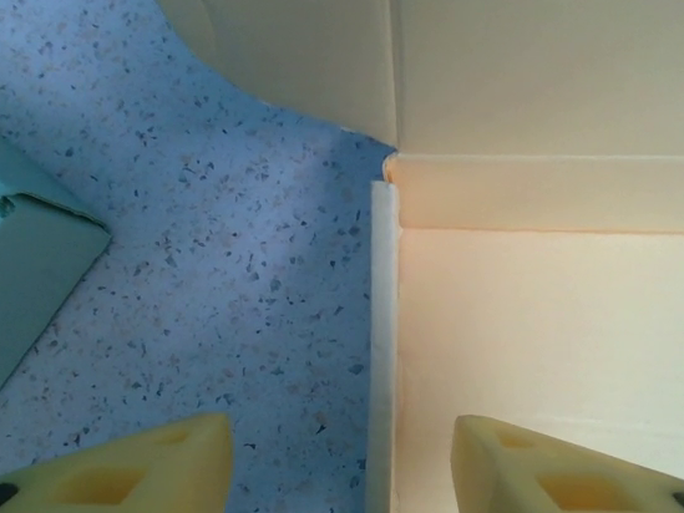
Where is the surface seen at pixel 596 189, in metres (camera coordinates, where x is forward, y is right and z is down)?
(0.110, 0.058, -0.015)

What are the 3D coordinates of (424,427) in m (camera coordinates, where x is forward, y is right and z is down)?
(0.134, 0.023, 0.047)

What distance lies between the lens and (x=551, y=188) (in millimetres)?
112

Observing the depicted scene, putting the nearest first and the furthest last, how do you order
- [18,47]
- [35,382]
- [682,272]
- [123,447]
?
[123,447], [682,272], [35,382], [18,47]

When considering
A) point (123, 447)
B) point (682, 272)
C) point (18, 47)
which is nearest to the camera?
point (123, 447)

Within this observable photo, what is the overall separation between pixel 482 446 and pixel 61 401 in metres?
0.14

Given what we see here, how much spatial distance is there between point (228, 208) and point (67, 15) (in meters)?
0.10

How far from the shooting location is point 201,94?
163mm

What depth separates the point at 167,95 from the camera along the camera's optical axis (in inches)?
6.50

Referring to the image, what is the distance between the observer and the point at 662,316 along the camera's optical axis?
5.07 inches

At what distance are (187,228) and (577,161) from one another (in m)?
0.11

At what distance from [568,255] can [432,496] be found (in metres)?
0.08

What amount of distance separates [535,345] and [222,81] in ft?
0.42

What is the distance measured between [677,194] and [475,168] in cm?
4.6

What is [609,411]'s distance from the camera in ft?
0.42

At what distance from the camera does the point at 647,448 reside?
124mm

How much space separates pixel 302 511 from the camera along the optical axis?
136mm

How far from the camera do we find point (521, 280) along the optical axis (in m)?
0.14

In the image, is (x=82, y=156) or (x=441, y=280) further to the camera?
(x=82, y=156)

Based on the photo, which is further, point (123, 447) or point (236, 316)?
point (236, 316)

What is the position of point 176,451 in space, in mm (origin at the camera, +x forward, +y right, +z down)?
(73, -25, 30)

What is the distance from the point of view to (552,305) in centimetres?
13.4

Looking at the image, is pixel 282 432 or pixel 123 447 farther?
pixel 282 432
